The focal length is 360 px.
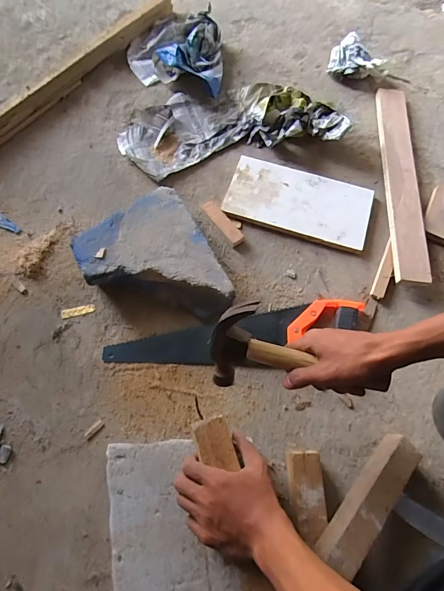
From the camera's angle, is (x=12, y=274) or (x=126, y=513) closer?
(x=126, y=513)

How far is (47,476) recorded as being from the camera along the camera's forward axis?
1.797 ft

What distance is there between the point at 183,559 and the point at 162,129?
0.73m

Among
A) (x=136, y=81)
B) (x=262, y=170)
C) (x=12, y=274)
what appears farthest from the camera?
(x=136, y=81)

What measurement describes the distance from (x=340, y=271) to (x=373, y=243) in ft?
0.30

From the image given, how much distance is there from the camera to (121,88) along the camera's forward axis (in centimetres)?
80.0

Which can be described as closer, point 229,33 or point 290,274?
point 290,274

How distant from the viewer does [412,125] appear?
0.79 m

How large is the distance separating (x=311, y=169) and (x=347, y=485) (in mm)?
582

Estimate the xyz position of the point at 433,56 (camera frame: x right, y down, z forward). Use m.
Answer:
(0.499, -0.565, 0.862)

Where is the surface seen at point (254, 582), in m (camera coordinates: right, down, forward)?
(0.036, 0.323, 0.410)

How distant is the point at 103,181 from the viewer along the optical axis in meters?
0.72

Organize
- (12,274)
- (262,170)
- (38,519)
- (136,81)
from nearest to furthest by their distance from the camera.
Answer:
(38,519) < (12,274) < (262,170) < (136,81)

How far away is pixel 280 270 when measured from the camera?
2.195 feet

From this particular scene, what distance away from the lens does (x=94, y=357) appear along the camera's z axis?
0.61 m

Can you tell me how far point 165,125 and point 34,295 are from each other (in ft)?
1.38

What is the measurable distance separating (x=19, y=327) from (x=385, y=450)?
62.0 centimetres

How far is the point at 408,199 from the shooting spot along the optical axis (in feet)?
2.24

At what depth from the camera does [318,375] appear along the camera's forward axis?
1.321 ft

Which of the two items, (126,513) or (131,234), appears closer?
(126,513)

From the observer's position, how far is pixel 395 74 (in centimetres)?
83.1

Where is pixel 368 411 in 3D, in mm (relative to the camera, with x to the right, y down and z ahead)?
(235, 187, 586)

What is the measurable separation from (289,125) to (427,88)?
372mm
